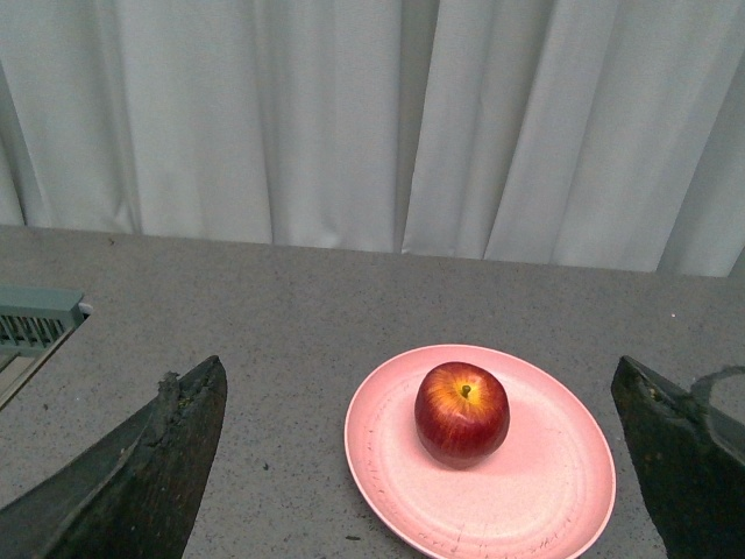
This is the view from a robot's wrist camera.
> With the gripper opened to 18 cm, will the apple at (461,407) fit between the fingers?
yes
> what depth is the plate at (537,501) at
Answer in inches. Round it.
15
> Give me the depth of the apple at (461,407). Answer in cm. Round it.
36
